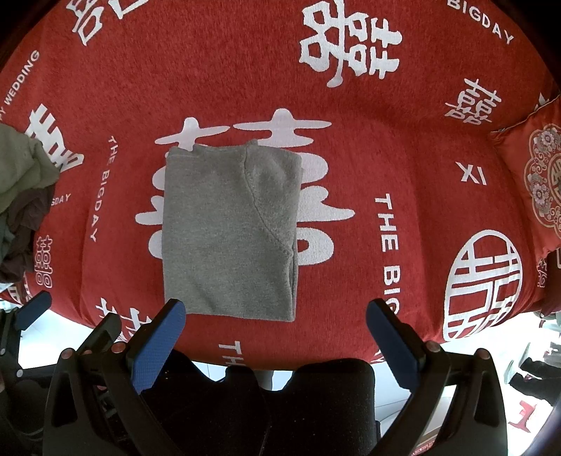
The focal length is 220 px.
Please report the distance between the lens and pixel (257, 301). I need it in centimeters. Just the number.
27.0
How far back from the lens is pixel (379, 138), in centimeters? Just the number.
34.8
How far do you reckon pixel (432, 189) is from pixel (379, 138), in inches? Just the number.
5.7
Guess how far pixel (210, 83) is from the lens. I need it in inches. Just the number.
11.4
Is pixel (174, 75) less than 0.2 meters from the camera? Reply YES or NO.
NO
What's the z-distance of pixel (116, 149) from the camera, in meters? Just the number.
0.406
